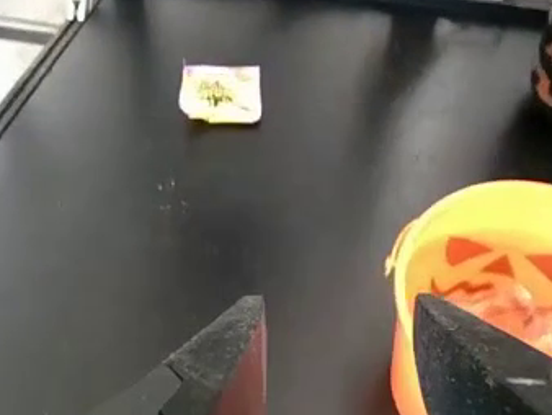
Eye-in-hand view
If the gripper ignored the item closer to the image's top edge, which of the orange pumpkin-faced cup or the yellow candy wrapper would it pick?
The orange pumpkin-faced cup

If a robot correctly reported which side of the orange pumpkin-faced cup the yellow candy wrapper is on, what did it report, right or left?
Left

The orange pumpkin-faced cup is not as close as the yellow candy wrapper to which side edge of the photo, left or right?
Left

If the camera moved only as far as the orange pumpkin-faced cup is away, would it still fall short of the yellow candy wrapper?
Yes

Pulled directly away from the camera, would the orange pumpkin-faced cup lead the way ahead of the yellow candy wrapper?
No

